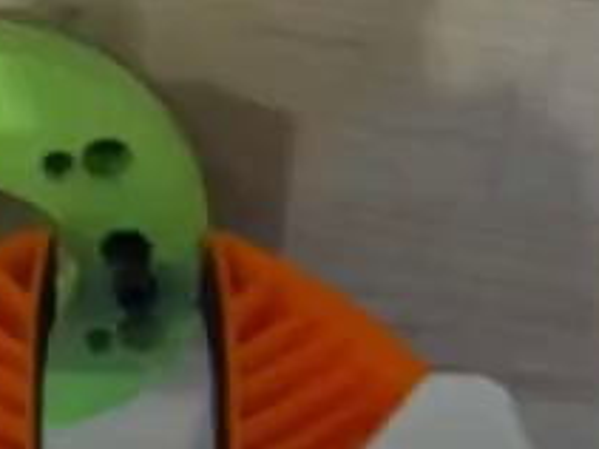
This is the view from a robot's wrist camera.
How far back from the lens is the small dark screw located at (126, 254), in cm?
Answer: Estimated at 19.6 centimetres.
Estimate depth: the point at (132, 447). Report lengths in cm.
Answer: 24.4 centimetres.
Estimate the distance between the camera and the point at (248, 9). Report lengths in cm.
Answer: Its depth is about 19.2 centimetres.
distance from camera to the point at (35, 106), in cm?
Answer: It's about 17.5 centimetres away.
